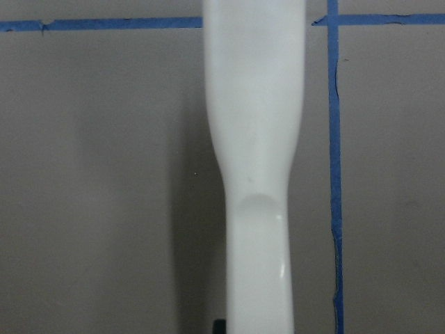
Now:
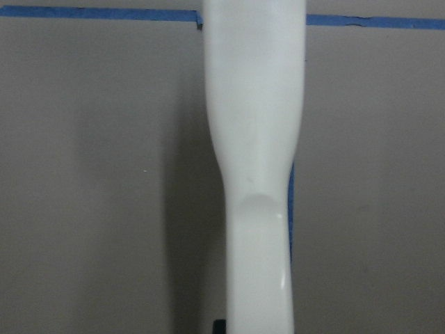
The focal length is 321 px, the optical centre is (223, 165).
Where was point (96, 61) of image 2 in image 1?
[145, 70]
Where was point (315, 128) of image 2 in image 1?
[359, 126]
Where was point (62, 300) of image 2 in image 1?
[119, 301]
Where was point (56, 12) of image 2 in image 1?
[105, 24]
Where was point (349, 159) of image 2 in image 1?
[394, 156]
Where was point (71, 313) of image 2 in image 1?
[127, 313]
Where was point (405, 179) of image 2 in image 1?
out of view
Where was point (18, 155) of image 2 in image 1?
[73, 163]
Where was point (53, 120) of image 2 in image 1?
[105, 127]
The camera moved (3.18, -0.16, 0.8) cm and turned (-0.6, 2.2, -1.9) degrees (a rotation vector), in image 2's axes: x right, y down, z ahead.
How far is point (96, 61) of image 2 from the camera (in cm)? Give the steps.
Same point in image 1: (145, 70)
Lens distortion: small
Without the rotation = (145, 70) rotated by (0.6, -2.2, 1.9) degrees = (135, 63)
Parallax in x = 135 − 96 = 39 px
Pixels from centre = 135 − 223 = -88 px
Depth = (focal length × move right − pixels from centre × move ahead) / parallax = (321 × 3.18 − (-88) × 0.8) / 39 = (1020.78 − (-70.4)) / 39 = 1091.18 / 39 = 28.0 cm
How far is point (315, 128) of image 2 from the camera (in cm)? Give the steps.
Same point in image 1: (359, 126)
Lens distortion: small
Without the rotation = (359, 126) rotated by (0.6, -2.2, 1.9) degrees = (346, 127)
Parallax in x = 346 − 315 = 31 px
Pixels from centre = 346 − 223 = 123 px
Depth = (focal length × move right − pixels from centre × move ahead) / parallax = (321 × 3.18 − 123 × 0.8) / 31 = (1020.78 − 98.4) / 31 = 922.38 / 31 = 29.8 cm
